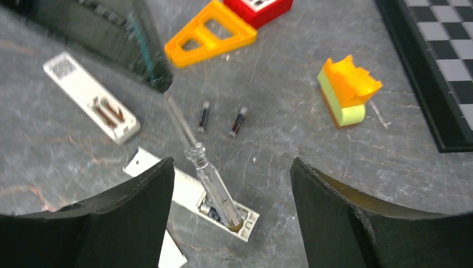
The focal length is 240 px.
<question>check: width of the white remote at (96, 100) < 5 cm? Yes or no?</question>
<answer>yes</answer>
